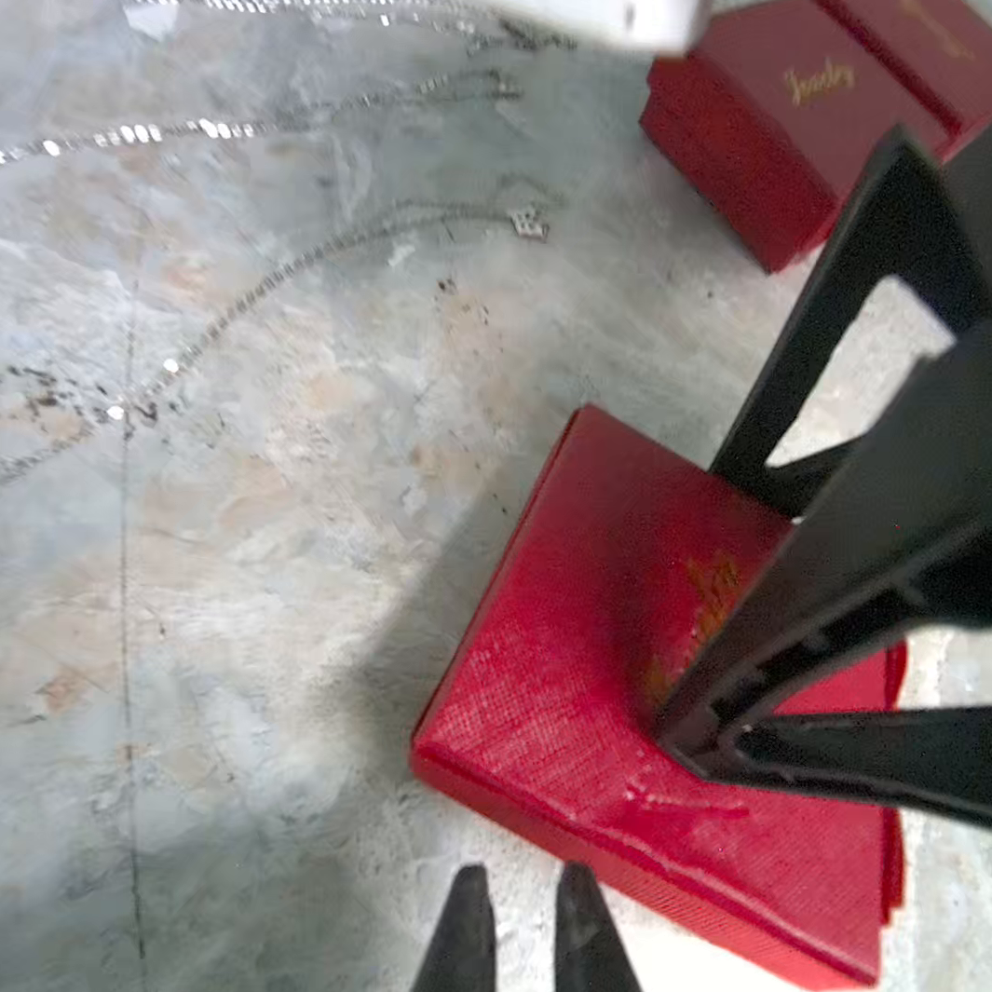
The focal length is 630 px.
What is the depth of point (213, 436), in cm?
15.7
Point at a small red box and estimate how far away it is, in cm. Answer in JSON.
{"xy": [771, 113], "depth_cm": 21.0}
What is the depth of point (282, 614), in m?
0.146
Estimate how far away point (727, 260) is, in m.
0.233
